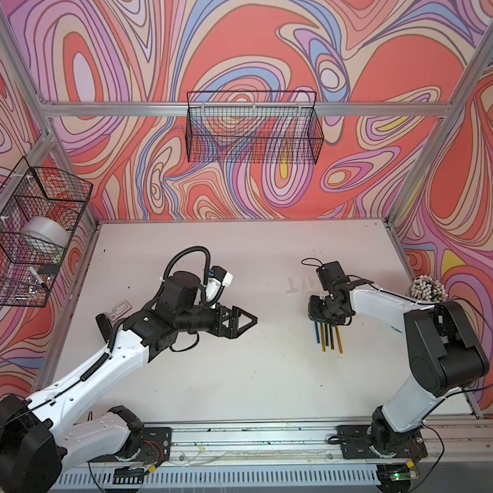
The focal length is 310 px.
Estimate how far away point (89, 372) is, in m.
0.463
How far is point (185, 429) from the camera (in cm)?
78.2
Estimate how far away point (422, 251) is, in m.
1.077
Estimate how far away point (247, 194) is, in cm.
118.7
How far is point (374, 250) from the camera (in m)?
1.138
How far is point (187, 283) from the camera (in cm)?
59.5
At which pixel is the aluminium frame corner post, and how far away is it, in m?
(92, 218), 1.223 m
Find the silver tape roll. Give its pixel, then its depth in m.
(50, 236), 0.739 m
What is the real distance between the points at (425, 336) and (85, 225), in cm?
116.0
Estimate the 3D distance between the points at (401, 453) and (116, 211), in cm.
116.8
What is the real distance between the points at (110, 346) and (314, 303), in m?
0.571
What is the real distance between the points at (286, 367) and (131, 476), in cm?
46.1
